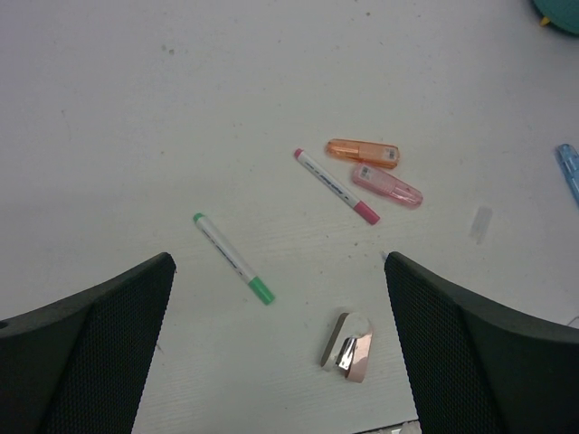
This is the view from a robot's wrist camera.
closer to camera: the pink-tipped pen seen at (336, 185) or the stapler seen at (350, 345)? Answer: The nearer one is the stapler.
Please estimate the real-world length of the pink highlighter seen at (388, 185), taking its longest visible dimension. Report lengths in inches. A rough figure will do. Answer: around 3 inches
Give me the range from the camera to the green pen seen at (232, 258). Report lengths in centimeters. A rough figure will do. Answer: I'd say 37 centimeters.
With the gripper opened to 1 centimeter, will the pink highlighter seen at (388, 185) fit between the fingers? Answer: no
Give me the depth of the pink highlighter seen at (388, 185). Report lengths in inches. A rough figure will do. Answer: I'd estimate 16 inches.
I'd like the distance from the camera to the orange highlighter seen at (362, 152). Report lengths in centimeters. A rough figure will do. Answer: 41 centimeters, roughly.
